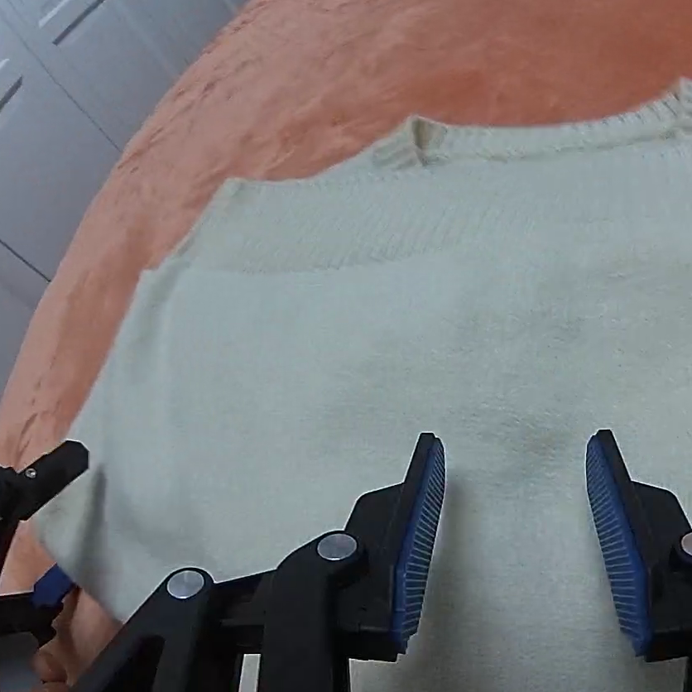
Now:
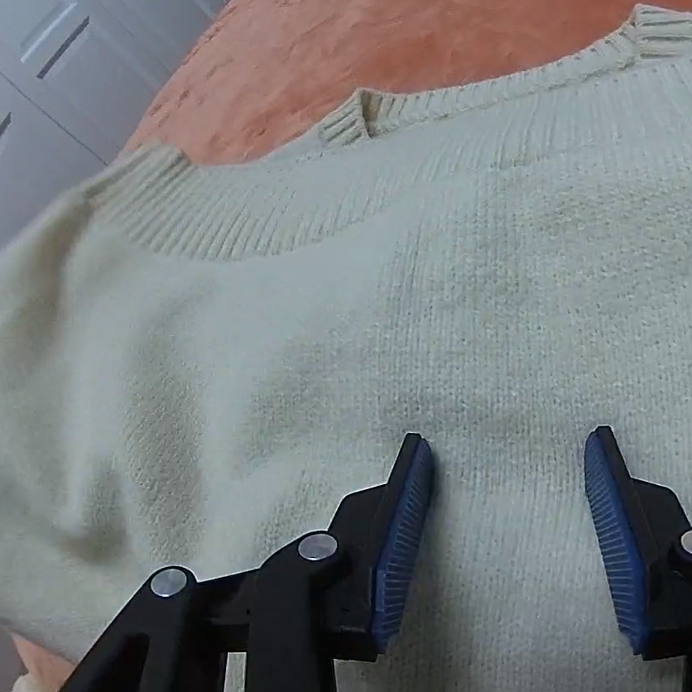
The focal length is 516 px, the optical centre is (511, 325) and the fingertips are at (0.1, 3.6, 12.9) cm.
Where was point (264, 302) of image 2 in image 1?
[327, 310]
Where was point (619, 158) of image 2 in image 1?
[666, 228]
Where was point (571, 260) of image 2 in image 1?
[619, 308]
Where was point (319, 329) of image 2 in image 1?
[390, 342]
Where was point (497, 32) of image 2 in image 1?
[543, 80]
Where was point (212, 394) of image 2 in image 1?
[273, 390]
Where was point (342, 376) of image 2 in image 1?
[407, 390]
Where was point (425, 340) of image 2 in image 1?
[485, 364]
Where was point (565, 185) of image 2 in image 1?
[620, 245]
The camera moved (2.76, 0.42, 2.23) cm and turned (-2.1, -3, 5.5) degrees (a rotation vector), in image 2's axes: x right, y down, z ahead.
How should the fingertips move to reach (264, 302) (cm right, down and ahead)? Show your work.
Match in image 1: (327, 310)
Lens distortion: too large to triangulate
Estimated depth ~ 17.2 cm
Right of the camera ~ -9.0 cm
Down from the camera ~ -0.8 cm
From the fingertips = (right, down, depth) - fingertips = (-9.0, -0.8, 17.2) - (0.1, 3.6, 12.9) = (-9.1, -4.4, 4.3) cm
Is that point where the fingertips would close? no
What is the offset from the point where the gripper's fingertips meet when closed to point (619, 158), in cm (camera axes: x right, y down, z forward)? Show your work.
Match in image 1: (666, 228)
Lens distortion: small
Corrected for the turn = (666, 228) rotated by (2.1, 3, -5.5) degrees = (686, 190)
Shift in x = 686 - 619 = 67 px
Pixels from centre = 686 - 511 = 175 px
Depth = (focal length * move right - pixels from centre * move ahead) / shift = (516 * 2.76 - 175 * 2.23) / 67 = (1424.16 - 390.25) / 67 = 1033.91 / 67 = 15.4 cm
Right of the camera ~ 3.4 cm
Down from the camera ~ -5.3 cm
From the fingertips = (right, down, depth) - fingertips = (3.4, -5.3, 15.4) - (0.1, 3.6, 12.9) = (3.3, -8.9, 2.5) cm
Is that point where the fingertips would close? no
